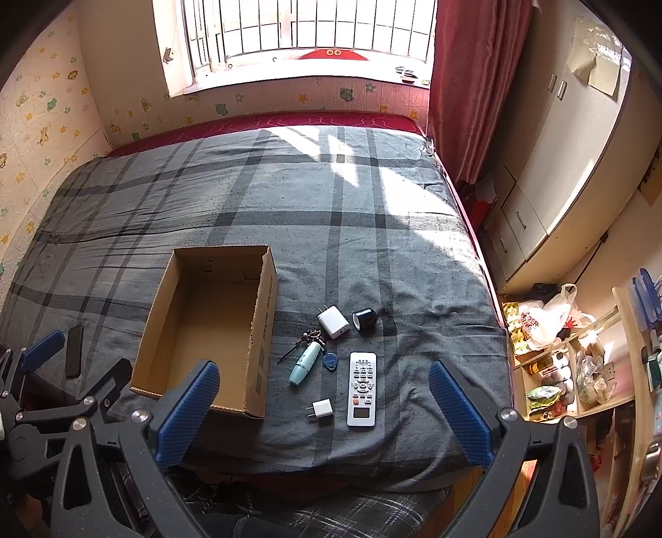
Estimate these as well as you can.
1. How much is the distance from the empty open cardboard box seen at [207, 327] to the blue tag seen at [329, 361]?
26.4 centimeters
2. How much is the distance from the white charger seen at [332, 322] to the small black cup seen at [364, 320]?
6.1 centimeters
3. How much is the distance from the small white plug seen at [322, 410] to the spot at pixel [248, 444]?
14.9 centimeters
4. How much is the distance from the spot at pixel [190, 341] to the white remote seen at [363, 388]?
35.9 centimeters
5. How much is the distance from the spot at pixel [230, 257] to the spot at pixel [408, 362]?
40.2 centimeters
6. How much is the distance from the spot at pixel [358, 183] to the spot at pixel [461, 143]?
78.3 centimeters
